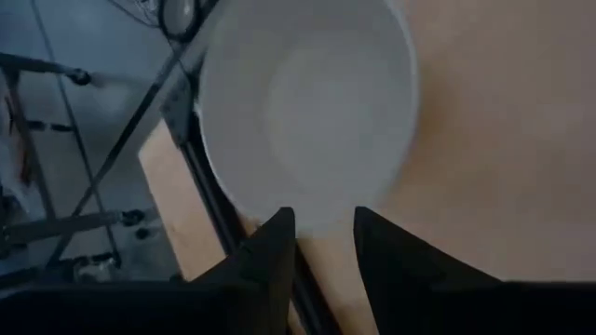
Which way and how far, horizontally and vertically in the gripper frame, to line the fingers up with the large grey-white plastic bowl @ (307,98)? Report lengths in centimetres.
left by 0.4 centimetres, up by 2.5 centimetres
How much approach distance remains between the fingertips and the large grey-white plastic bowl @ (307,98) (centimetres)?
about 16.9 centimetres
